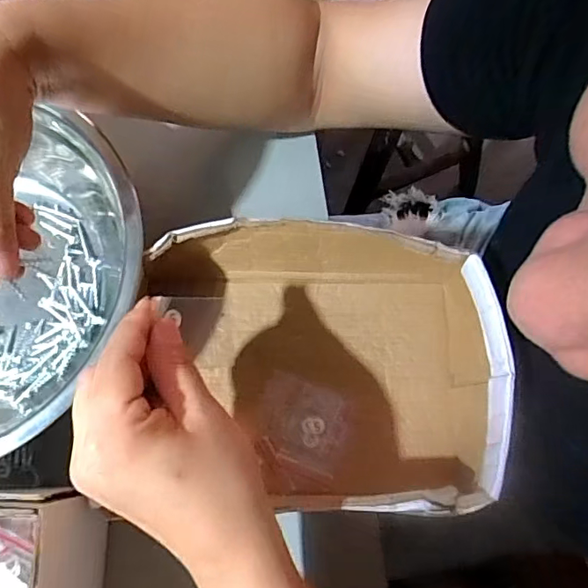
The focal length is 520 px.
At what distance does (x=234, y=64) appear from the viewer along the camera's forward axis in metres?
0.327

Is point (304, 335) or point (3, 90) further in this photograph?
point (304, 335)

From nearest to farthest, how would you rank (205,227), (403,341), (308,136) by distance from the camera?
1. (205,227)
2. (403,341)
3. (308,136)

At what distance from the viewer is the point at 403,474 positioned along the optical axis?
0.341 m

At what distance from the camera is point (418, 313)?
0.371 meters

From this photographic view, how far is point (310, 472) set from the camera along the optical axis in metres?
0.340

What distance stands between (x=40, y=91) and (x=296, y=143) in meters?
0.193

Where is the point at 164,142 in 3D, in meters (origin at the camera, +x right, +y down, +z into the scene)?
(-0.099, -0.115, 0.393)

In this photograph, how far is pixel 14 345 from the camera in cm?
36.2

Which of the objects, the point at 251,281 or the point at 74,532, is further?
the point at 251,281

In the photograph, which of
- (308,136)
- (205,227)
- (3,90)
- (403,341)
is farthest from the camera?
(308,136)

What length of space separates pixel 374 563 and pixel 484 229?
1.245 ft

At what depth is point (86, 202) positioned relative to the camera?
0.389 m

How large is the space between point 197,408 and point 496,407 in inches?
6.78

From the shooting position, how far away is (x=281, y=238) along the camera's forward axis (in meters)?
0.345

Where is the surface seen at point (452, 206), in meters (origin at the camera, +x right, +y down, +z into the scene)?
(0.187, -0.104, 0.613)

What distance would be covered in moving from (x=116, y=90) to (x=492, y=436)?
0.292m

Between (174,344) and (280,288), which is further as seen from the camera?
(280,288)

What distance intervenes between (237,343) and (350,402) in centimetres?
8.9

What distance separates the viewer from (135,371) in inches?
9.12

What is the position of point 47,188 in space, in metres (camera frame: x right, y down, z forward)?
(-0.184, -0.079, 0.387)

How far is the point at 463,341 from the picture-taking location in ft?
1.194

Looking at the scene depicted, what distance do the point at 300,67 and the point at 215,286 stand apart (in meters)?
0.160
